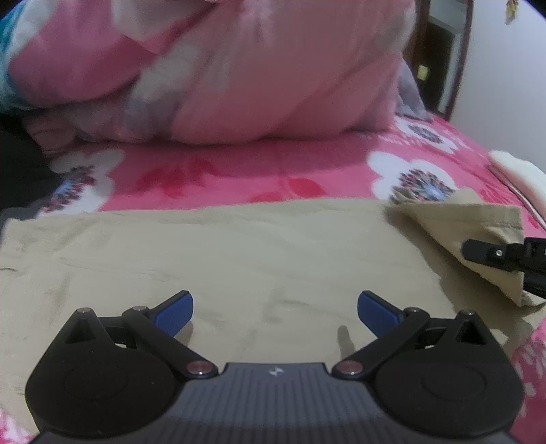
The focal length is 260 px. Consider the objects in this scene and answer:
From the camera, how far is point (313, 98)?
1.100 feet

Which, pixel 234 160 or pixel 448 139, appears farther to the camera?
pixel 448 139

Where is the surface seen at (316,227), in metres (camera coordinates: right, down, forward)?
(0.042, -0.006, 0.250)

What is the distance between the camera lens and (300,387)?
2.11 inches

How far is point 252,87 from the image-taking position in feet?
0.900

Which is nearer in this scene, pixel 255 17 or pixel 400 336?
pixel 400 336

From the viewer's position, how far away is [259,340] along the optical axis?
0.155 metres

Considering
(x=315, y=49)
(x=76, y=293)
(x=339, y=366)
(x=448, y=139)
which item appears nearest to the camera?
(x=339, y=366)

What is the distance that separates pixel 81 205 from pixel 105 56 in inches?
8.17

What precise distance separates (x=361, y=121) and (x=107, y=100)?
1.602ft

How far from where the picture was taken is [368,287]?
7.75 inches

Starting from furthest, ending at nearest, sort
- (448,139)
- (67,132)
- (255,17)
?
(448,139) > (67,132) > (255,17)

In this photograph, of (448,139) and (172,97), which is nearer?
(172,97)

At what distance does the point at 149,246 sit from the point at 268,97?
231 mm

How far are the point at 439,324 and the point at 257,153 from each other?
0.362m

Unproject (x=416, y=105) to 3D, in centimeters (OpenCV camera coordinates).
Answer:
(54.0, -48.6, 76.8)

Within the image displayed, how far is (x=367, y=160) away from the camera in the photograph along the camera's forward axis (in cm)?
41.3

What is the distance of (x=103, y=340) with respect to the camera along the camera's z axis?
6.3 centimetres

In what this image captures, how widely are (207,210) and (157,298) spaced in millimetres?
115

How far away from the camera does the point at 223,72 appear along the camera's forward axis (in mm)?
253

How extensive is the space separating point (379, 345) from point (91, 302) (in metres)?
0.191

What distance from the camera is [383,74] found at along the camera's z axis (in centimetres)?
34.0

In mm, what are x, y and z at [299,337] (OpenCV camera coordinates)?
(17, 69, 158)
